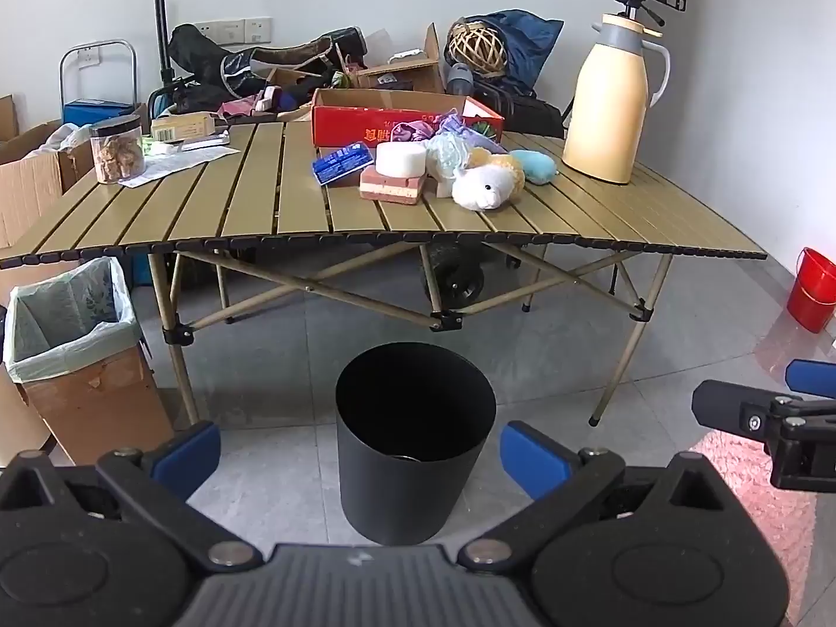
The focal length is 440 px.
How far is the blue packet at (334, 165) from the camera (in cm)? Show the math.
Real size ≈ 7.7 cm
Edges: (314, 175), (370, 150)
Size in pixels = √((370 − 314)² + (175 − 150)²) = 61 px
Distance = focal length × real size ÷ size in pixels = 440 × 7.7 ÷ 61 = 55.5 cm
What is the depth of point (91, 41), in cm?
104.9
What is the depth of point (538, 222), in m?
0.504
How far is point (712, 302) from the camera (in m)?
1.302
